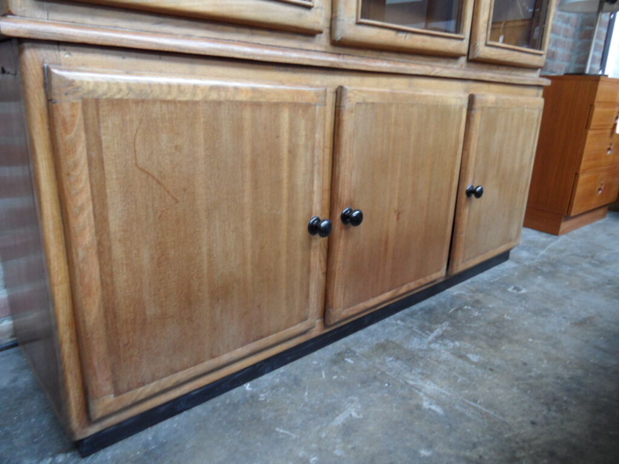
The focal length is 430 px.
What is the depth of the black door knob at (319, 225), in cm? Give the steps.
Edge pixels: (307, 227), (332, 227)
Physical size ≈ 5.6 cm
Size in pixels = 332 - 307 = 25 px
Distance = focal length · physical size / size in pixels = 430 · 5.6 / 25 = 96.3 cm
